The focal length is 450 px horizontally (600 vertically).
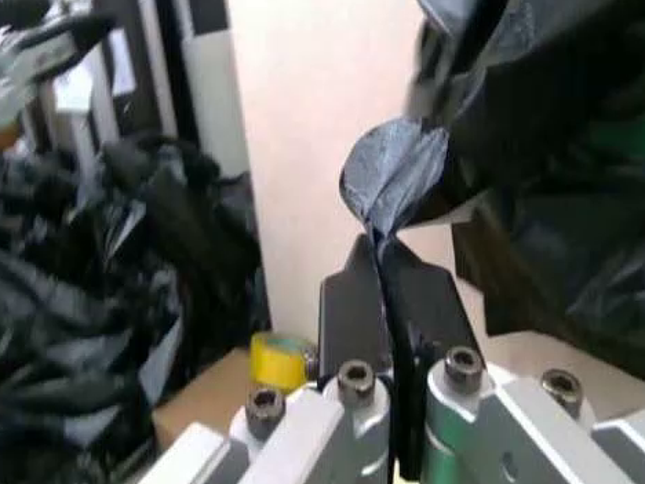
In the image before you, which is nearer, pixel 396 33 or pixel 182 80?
pixel 396 33

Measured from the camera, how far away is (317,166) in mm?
708

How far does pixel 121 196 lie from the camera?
2.605 ft

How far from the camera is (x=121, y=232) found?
2.528ft

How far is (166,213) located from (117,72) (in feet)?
1.366

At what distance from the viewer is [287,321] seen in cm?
86.6

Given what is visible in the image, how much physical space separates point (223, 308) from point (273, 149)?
0.271 metres

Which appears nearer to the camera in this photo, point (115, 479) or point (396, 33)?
point (396, 33)

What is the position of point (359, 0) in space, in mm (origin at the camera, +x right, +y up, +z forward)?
(47, 235, 584)

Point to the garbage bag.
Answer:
[396,175]

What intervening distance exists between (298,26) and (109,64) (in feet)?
1.966

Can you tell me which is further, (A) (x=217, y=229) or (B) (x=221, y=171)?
(B) (x=221, y=171)

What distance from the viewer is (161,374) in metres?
0.753

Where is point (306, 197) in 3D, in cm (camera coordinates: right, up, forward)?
(-2.7, 5.4, 74.4)

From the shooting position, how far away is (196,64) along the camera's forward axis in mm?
1152

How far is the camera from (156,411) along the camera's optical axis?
74.3cm

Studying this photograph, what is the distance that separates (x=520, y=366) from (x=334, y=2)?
0.429m

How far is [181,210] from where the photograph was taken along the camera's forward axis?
32.79 inches
